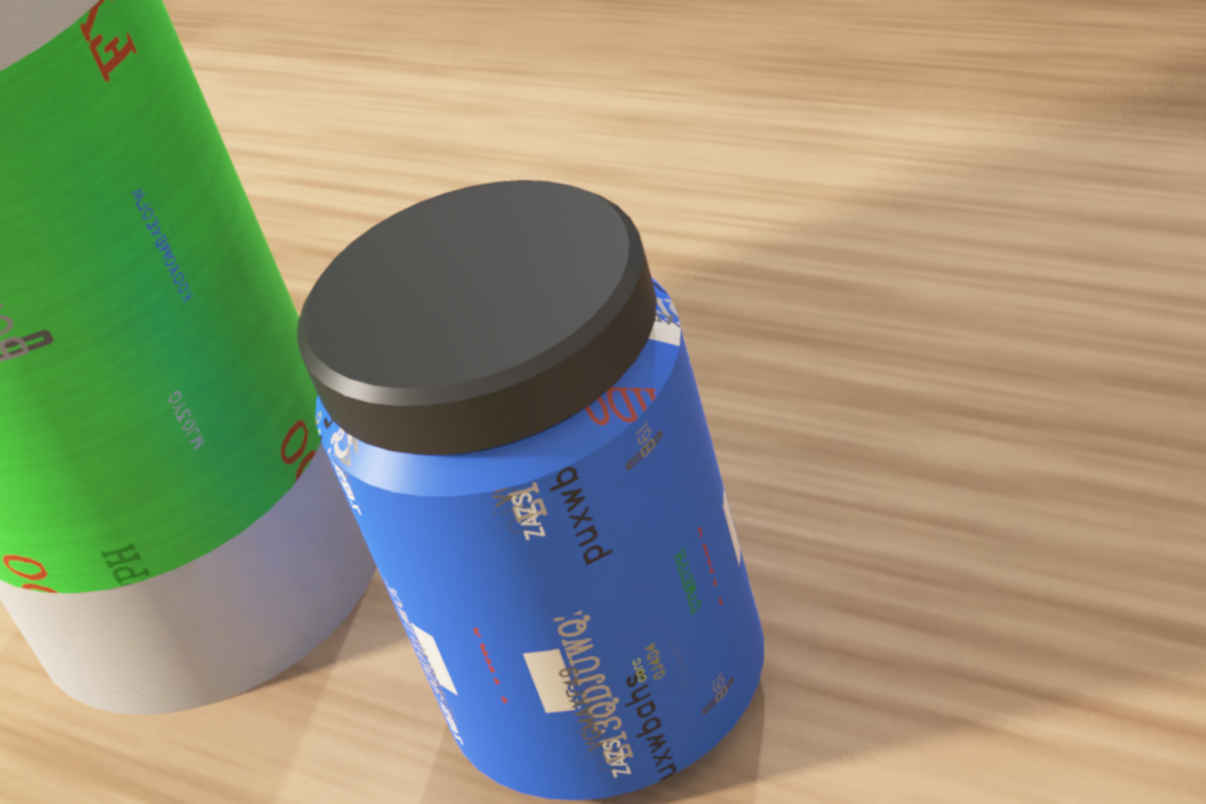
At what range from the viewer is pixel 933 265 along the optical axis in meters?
0.474

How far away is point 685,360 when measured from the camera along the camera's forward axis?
332mm

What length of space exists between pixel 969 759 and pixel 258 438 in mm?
159

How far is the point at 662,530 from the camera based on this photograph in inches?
13.01

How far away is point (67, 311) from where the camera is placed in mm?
351

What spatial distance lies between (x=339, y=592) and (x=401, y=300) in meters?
0.120

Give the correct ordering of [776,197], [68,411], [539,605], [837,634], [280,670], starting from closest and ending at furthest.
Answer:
1. [539,605]
2. [68,411]
3. [837,634]
4. [280,670]
5. [776,197]

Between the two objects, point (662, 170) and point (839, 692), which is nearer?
point (839, 692)

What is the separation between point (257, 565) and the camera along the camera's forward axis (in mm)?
402

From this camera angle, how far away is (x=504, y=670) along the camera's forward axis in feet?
1.117

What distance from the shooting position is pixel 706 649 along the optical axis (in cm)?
35.2

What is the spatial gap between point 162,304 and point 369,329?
0.064m

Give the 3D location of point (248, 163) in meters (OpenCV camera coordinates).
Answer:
(-0.114, -0.077, 0.600)

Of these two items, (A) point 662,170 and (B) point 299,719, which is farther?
(A) point 662,170

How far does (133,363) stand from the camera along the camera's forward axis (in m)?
0.363

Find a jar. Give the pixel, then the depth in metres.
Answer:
[537,484], 0.311 metres

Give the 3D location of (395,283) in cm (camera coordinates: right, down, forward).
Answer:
(-3.7, -2.1, 32.8)

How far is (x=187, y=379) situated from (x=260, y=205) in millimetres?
214
